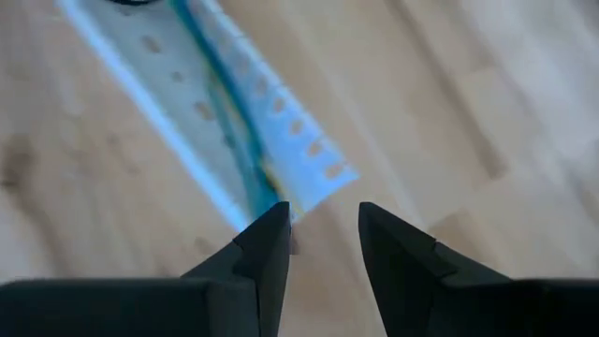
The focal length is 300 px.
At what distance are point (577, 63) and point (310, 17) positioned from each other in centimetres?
21.9

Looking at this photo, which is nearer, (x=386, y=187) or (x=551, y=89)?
(x=386, y=187)

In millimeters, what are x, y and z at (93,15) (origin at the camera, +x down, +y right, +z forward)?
(-88, -116, 170)

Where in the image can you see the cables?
[246,113]

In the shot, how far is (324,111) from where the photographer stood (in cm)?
18.3

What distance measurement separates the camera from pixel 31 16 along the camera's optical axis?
6.45 inches

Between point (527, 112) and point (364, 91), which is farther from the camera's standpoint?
point (527, 112)

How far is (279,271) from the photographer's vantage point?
7.4 centimetres

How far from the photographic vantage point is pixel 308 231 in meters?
0.162

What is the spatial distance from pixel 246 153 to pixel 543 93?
22.4 cm

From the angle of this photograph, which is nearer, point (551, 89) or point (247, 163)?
point (247, 163)

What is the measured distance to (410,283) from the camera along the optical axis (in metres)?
0.069

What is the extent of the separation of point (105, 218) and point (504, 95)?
0.861 feet

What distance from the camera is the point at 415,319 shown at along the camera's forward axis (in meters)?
0.067

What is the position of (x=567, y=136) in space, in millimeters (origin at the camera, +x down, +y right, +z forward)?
(-24, 196, 217)

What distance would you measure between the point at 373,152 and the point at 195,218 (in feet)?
0.355

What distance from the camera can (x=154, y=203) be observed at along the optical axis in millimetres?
151

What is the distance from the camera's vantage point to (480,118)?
0.674ft
